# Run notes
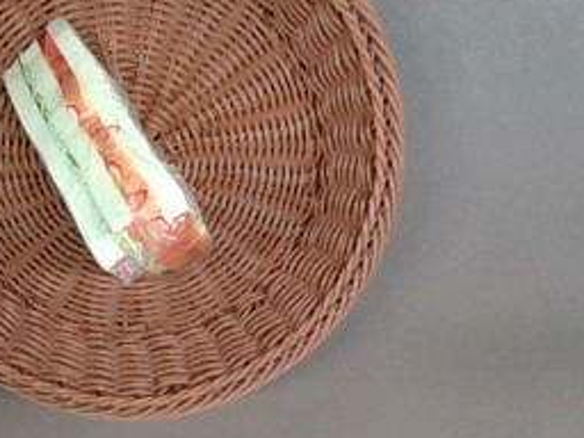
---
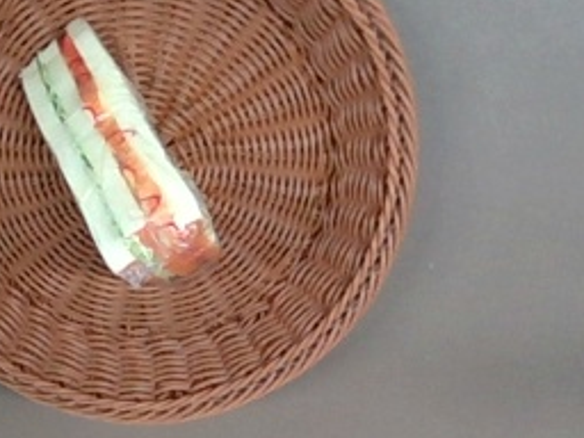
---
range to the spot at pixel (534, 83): 55.6 centimeters
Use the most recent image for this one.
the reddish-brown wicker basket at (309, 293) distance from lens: 52.7 centimeters
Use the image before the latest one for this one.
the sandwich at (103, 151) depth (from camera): 43.6 centimeters
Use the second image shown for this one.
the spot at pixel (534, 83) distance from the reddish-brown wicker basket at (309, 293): 17.7 centimeters
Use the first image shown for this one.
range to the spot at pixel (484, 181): 56.4 centimeters
